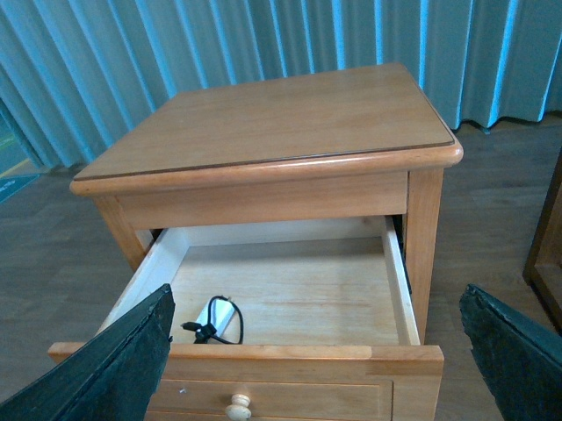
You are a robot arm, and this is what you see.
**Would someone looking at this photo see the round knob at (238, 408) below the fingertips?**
yes

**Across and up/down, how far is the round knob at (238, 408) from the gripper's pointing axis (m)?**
left by 0.049 m, then down by 0.250 m

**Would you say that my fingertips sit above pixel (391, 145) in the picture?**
no

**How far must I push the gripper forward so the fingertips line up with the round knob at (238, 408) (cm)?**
about 11.4 cm

